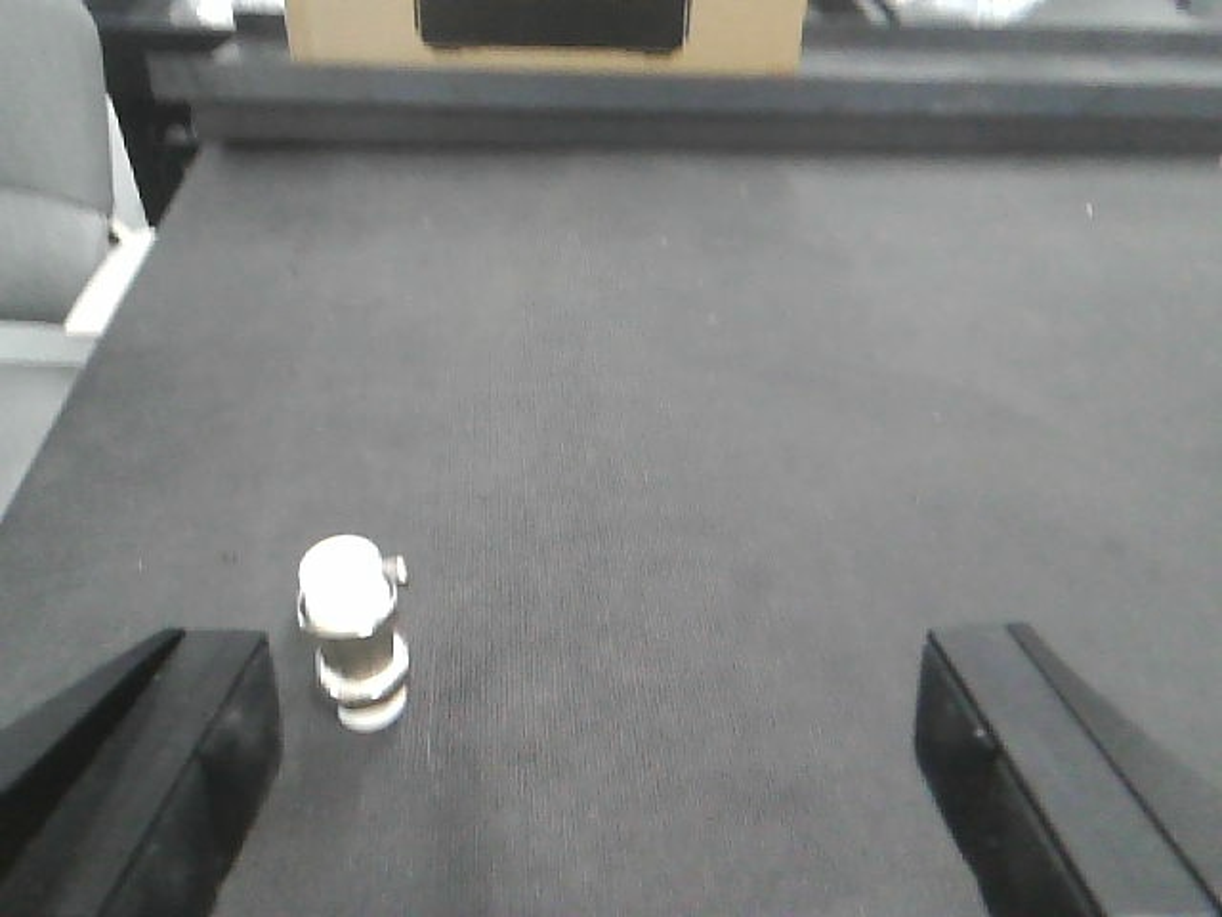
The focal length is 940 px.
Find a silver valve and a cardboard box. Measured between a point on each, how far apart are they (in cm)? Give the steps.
Silver valve: pixel (350, 583), depth ~ 38.2 cm
Cardboard box: pixel (736, 37), depth ~ 88.6 cm
Difference across the image ~ 48.2 cm
Depth difference = 88.6 - 38.2 = 50.4 cm
Straight-line distance = sqrt(difference across the image**2 + depth difference**2) = sqrt(48.2**2 + 50.4**2) = 69.7 cm
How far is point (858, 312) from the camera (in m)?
0.73
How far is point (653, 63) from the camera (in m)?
0.89
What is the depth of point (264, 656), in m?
0.11
